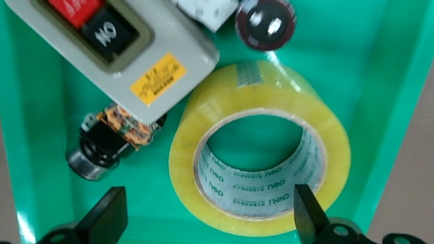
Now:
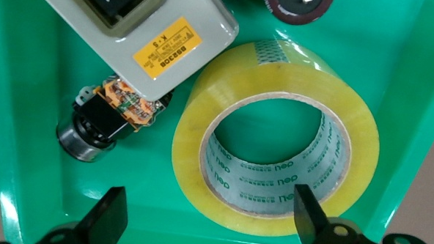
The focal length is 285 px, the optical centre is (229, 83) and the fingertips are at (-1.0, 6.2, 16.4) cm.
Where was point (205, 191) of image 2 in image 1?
[201, 199]
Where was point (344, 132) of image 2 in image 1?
[319, 139]
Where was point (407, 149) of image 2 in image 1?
[379, 149]
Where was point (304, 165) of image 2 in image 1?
[291, 170]
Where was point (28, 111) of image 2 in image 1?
[40, 139]
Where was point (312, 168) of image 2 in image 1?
[297, 172]
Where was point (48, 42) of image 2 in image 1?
[53, 77]
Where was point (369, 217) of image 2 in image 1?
[354, 213]
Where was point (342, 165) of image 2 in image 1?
[320, 168]
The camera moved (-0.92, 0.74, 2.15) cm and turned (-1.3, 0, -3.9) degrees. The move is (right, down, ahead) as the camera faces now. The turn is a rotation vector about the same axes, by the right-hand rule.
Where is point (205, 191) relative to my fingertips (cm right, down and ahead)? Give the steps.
Same point in image 1: (201, 199)
Lens distortion: small
With the camera's turn undone = (201, 199) rotated by (1.3, 0, 3.9) degrees = (194, 189)
Shift in x = 194 - 205 = -11 px
Pixels from centre = 194 - 229 = -35 px
Depth = (focal length * move right - pixels from centre * move ahead) / shift = (285 * (-0.92) - (-35) * 2.15) / (-11) = (-262.2 - (-75.25)) / (-11) = -186.95 / (-11) = 17.0 cm
Right of the camera = (x - centre x) * depth / focal length = (205 - 229) * 17.0 / 285 = -1.4 cm
Down from the camera = (y - centre y) * depth / focal length = (191 - 83) * 17.0 / 285 = 6.4 cm
From the fingertips = (right, down, depth) - fingertips = (-1.4, 6.4, 17.0) - (-1.0, 6.2, 16.4) = (-0.4, 0.2, 0.6) cm
Is that point where the fingertips would close? maybe
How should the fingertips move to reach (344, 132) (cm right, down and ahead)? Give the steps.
Same point in image 1: (319, 139)
Lens distortion: small
With the camera's turn undone = (319, 139) rotated by (1.3, 0, 3.9) degrees = (315, 138)
Shift in x = 315 - 344 = -29 px
Pixels from centre = 315 - 229 = 86 px
Depth = (focal length * move right - pixels from centre * move ahead) / shift = (285 * (-0.92) - 86 * 2.15) / (-29) = (-262.2 - 184.9) / (-29) = -447.1 / (-29) = 15.4 cm
Right of the camera = (x - centre x) * depth / focal length = (344 - 229) * 15.4 / 285 = 6.2 cm
Down from the camera = (y - centre y) * depth / focal length = (132 - 83) * 15.4 / 285 = 2.6 cm
From the fingertips = (right, down, depth) - fingertips = (6.2, 2.6, 15.4) - (-1.0, 6.2, 16.4) = (7.2, -3.6, -1.0) cm
Is that point where the fingertips would close? no
